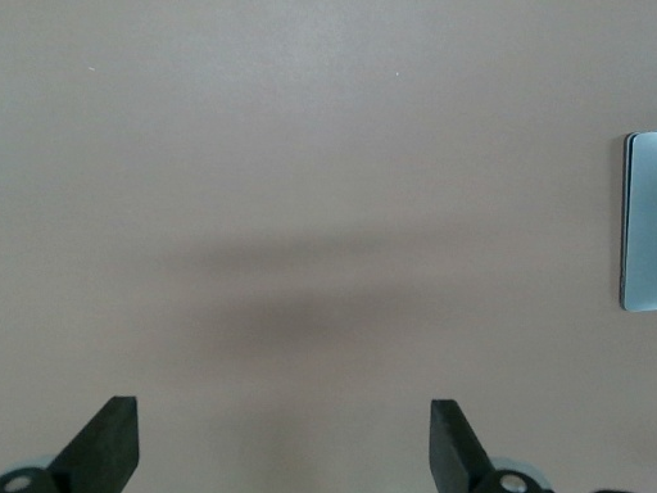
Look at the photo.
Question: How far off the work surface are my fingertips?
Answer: 15.9 in

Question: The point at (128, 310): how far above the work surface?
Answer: 0.0 in

